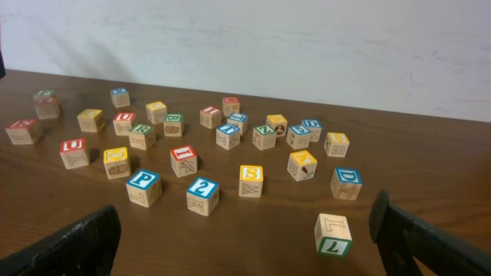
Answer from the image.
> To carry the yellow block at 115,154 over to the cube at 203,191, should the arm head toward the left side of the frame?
no
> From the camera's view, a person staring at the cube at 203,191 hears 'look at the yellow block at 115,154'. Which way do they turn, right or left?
left
